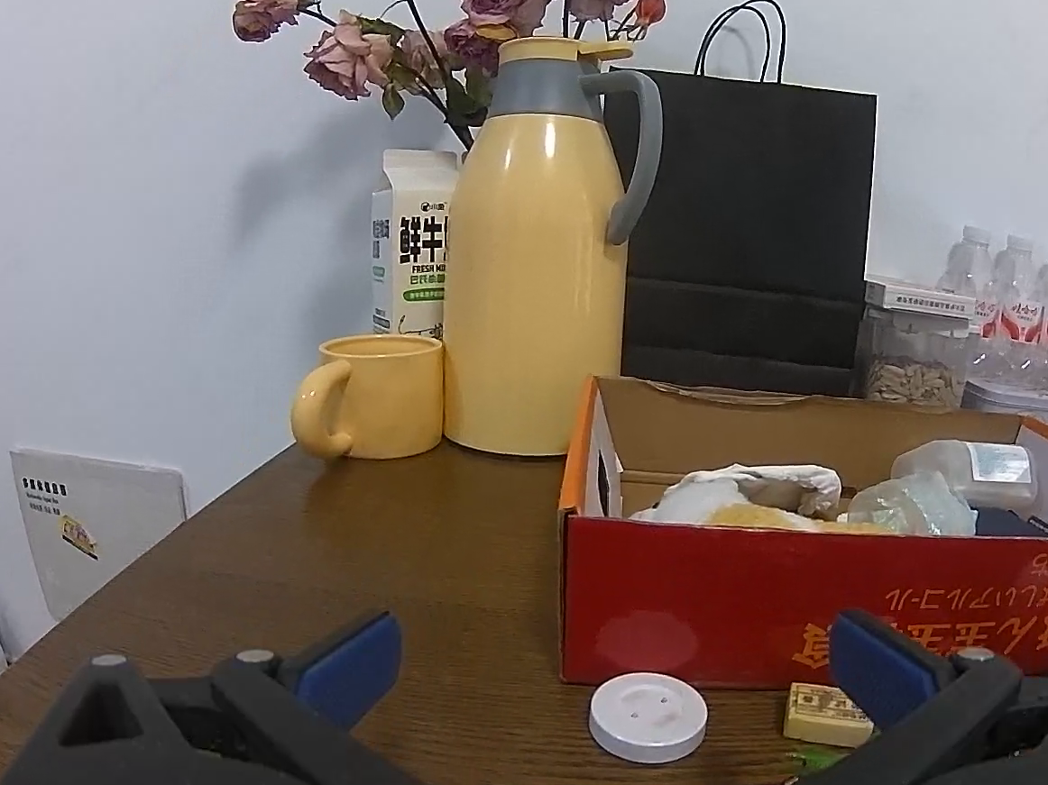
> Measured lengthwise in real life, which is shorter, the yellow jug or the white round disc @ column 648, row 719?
The white round disc.
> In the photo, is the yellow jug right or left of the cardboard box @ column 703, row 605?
Left.
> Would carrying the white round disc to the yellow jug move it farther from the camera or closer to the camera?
Farther.
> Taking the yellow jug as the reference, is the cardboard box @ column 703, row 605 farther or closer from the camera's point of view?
Closer.
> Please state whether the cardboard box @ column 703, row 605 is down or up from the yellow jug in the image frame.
Down.
